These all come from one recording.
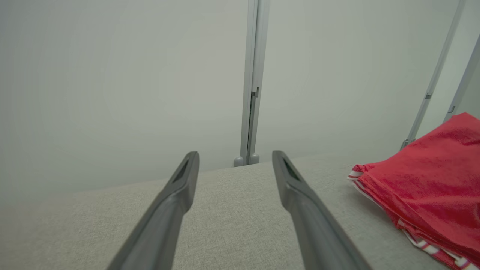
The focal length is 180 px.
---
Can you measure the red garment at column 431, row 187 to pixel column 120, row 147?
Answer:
Around 717 millimeters
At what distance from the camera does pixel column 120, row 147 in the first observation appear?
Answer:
Around 565 millimeters
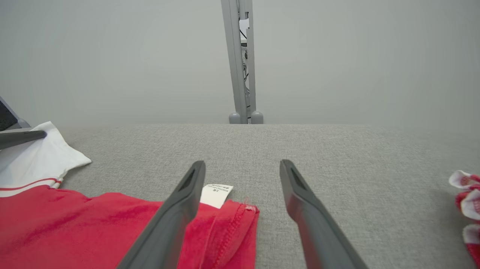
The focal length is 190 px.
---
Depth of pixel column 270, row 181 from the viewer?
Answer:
Around 201 millimeters
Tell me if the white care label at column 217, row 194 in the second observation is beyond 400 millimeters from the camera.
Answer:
Nope
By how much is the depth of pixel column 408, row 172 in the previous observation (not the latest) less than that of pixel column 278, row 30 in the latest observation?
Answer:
198 millimeters
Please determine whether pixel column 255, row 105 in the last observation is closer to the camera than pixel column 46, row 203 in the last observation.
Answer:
Nope
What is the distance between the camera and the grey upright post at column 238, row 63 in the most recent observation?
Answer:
Around 518 millimeters
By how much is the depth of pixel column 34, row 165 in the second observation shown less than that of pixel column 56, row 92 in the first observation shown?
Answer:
221 millimeters
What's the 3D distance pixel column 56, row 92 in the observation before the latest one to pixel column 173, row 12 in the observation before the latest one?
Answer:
Around 375 millimeters
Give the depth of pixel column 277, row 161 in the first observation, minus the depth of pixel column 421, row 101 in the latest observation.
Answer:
-392 millimeters
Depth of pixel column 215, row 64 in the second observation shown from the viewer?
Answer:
Around 525 millimeters
